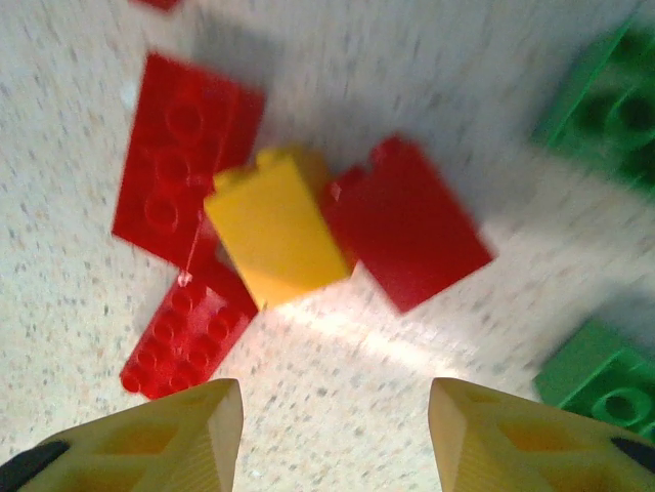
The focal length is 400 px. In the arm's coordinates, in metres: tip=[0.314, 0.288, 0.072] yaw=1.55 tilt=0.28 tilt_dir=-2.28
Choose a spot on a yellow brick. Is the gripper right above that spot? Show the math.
Yellow brick: pixel (277, 241)
Spot straight below the gripper: (369, 297)
Gap right in the picture ≈ -0.023 m
Gap up in the picture ≈ 0.030 m
Picture right, in the arm's axes = (cos(yaw), sin(yaw)) = (cos(1.55), sin(1.55)) = (0.021, 1.000)
Picture up, in the arm's axes = (-sin(yaw), cos(yaw)) = (-1.000, 0.021)
Move = gap right · picture right + gap up · picture up = -0.023 · (0.021, 1.000) + 0.030 · (-1.000, 0.021) = (-0.030, -0.022) m
Target = tip + move = (0.314, 0.288) + (-0.030, -0.022) = (0.284, 0.266) m
Length of the move = √((-0.030)² + (-0.022)²) = 0.037 m
Lined up (within 0.02 m)? 0.037 ≥ 0.02, so no
